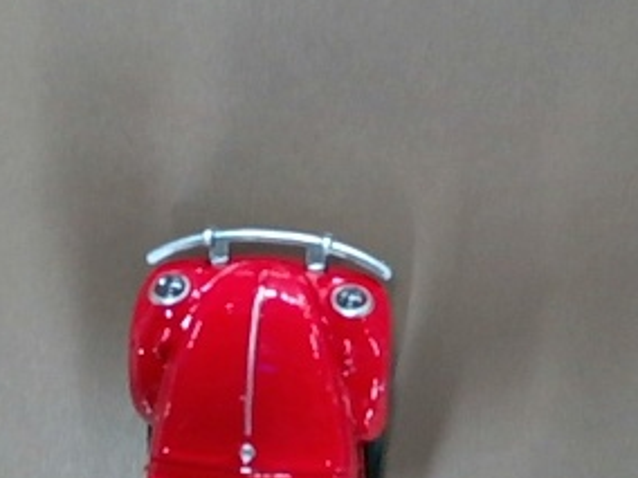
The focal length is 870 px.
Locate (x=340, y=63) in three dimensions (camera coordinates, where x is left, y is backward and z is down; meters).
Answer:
(-0.004, -0.152, -0.031)

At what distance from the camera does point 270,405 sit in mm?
131

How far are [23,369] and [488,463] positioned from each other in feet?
0.296

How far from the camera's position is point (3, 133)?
0.514ft

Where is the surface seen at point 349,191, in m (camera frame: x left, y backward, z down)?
(-0.005, -0.156, -0.008)

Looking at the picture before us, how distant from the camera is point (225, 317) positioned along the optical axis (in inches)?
5.28

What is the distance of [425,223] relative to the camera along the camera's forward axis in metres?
0.157

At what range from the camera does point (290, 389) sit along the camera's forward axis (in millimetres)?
132

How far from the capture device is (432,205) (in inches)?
6.16

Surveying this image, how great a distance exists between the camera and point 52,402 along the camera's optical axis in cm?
16.6

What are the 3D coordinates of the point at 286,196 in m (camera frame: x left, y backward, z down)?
(0.006, -0.157, -0.008)

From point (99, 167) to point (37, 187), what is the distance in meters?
0.012

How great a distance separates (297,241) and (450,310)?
31mm

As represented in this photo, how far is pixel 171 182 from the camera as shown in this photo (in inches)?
6.19

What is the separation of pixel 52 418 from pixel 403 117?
8.8cm

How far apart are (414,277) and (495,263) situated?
0.015 m

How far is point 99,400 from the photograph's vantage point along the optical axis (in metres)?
0.166
